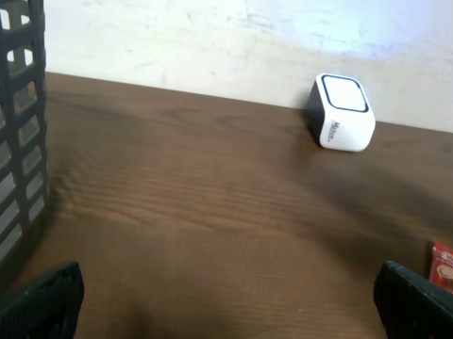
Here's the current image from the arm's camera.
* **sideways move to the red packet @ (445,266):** 24 cm to the right
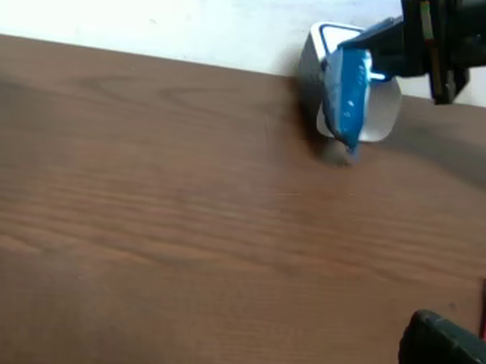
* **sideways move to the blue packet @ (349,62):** 16 cm to the right
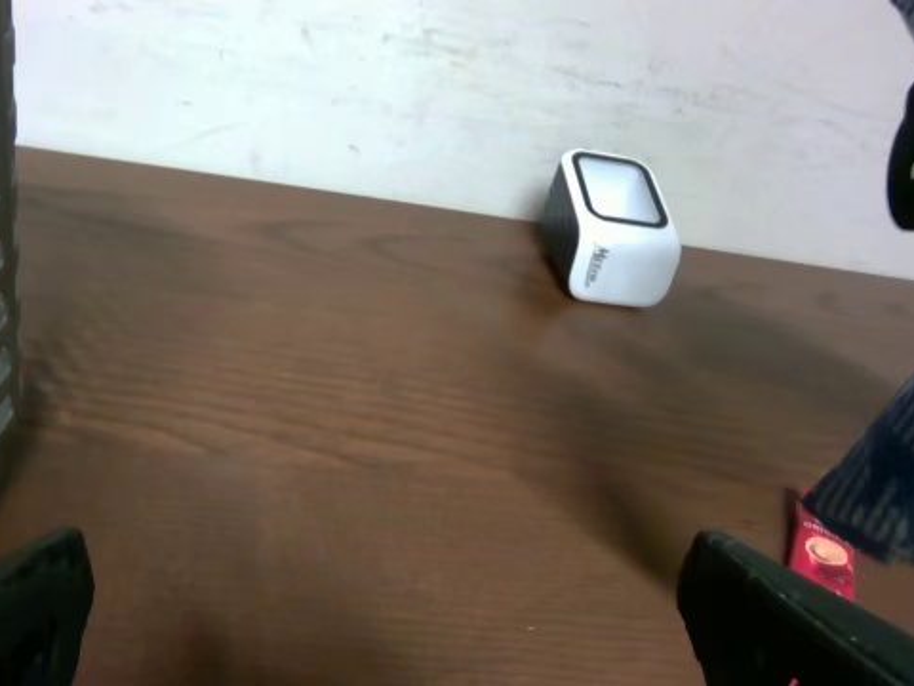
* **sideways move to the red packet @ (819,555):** 23 cm to the right
